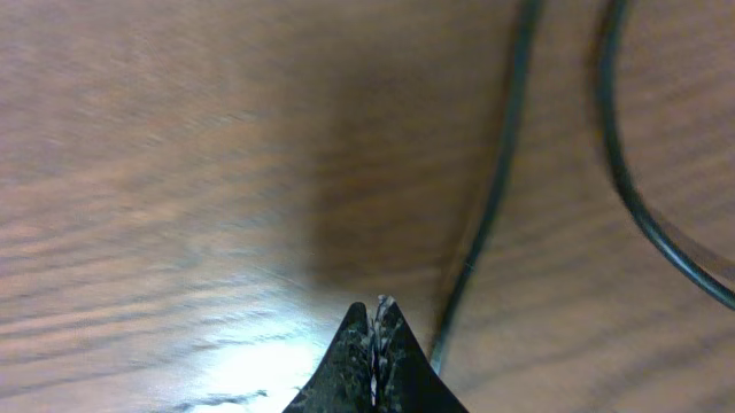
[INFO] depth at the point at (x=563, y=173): 12.4 cm.
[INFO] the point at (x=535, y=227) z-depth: 12.5 cm.
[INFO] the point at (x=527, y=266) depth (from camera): 12.6 cm.
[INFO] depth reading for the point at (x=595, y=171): 12.4 cm.
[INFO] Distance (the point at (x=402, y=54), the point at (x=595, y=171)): 7.5 cm.
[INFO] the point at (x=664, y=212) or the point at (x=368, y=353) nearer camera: The point at (x=368, y=353).
